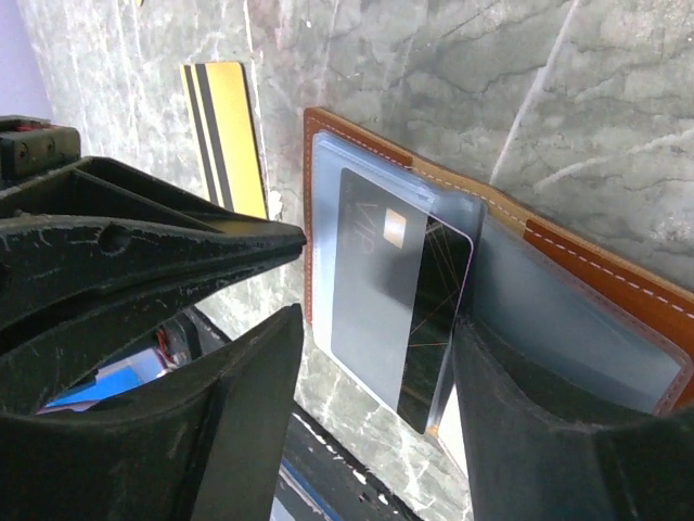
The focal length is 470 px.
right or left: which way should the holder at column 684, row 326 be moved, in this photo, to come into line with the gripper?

left

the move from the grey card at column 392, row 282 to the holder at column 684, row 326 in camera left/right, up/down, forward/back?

6.3 cm right / 0.7 cm down / 5.4 cm back

